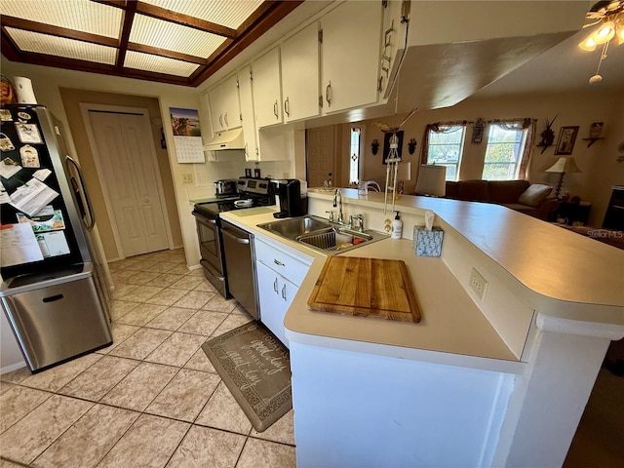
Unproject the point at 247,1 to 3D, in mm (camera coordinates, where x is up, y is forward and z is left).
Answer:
(1425, 1472, 397)

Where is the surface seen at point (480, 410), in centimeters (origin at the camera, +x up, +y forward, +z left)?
(-52, 70, -49)

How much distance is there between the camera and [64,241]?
5.84 feet

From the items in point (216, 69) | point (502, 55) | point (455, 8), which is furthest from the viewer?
point (216, 69)

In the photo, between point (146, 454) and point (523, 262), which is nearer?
point (523, 262)

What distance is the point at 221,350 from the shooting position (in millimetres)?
1847

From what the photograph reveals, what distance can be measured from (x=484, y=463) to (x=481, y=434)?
0.40 feet

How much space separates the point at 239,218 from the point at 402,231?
1333 millimetres

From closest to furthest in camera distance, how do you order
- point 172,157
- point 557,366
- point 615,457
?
point 557,366
point 615,457
point 172,157

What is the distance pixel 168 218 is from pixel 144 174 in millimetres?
750

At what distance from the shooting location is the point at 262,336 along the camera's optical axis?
78.7 inches

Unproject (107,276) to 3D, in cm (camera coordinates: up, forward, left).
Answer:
(-48, 273, 232)

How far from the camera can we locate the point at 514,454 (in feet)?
2.12

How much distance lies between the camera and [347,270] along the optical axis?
109cm

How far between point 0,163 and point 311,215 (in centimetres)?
209

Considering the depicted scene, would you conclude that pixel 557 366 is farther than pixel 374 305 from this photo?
No

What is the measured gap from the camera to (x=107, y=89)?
2.55 meters

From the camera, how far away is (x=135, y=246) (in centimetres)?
376

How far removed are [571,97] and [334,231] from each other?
19.5 feet

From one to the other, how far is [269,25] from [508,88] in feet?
15.3

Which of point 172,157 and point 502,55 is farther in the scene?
point 172,157

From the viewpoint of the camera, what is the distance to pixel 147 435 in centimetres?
129

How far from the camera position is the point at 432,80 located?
3.43 ft
